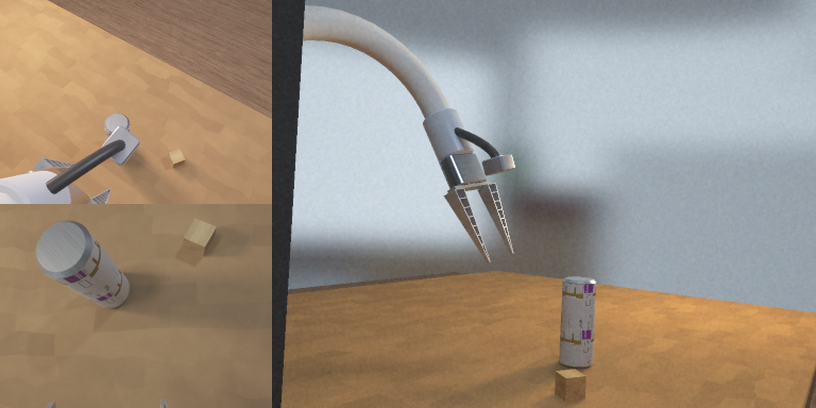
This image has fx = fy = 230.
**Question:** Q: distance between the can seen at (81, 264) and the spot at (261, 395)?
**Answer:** Looks like 0.237 m.

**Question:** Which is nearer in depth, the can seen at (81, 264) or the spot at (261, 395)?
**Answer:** The closer one is the can seen at (81, 264).

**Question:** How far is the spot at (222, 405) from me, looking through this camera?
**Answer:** 0.257 m from the camera.

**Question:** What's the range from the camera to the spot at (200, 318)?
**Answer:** I'd estimate 0.282 m.

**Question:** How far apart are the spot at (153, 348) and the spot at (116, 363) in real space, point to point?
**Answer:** Around 0.052 m.

